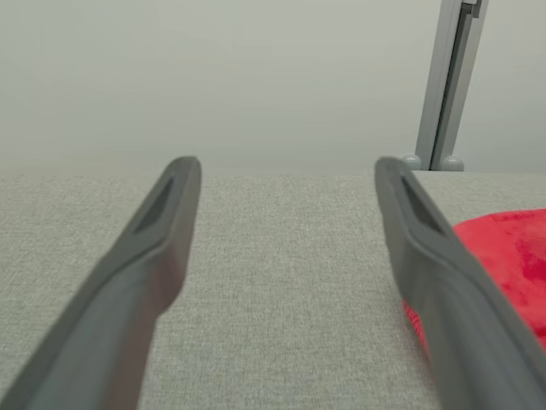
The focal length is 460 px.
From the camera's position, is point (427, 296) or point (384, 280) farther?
point (384, 280)

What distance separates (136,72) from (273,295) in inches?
19.86

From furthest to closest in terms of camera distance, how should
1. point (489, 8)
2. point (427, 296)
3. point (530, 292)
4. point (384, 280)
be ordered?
point (489, 8) > point (384, 280) > point (530, 292) > point (427, 296)

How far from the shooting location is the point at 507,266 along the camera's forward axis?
0.273 metres

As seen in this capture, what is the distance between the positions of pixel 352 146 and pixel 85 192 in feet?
1.452

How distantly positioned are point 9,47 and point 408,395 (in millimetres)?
700

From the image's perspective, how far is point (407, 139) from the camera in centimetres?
72.4

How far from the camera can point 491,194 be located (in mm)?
406

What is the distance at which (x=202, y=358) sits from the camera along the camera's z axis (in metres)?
0.254

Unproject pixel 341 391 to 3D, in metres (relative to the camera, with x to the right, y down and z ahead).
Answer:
(0.034, 0.091, 0.236)

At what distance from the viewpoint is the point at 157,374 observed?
248mm

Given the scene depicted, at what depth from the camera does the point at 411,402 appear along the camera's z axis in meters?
0.231

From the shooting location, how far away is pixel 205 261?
1.047ft

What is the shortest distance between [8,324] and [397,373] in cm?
21.5

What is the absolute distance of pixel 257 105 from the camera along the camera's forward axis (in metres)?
0.700

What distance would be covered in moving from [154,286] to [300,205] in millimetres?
308

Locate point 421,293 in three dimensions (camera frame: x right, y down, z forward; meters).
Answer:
(0.025, 0.015, 0.079)

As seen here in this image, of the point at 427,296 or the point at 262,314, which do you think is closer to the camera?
the point at 427,296

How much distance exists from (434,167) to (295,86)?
0.902ft

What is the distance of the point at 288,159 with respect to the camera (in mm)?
747

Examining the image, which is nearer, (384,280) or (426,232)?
(426,232)

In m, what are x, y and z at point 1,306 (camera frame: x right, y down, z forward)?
(-0.159, 0.059, 0.288)

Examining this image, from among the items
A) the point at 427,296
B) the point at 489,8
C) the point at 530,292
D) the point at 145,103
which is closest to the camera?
the point at 427,296
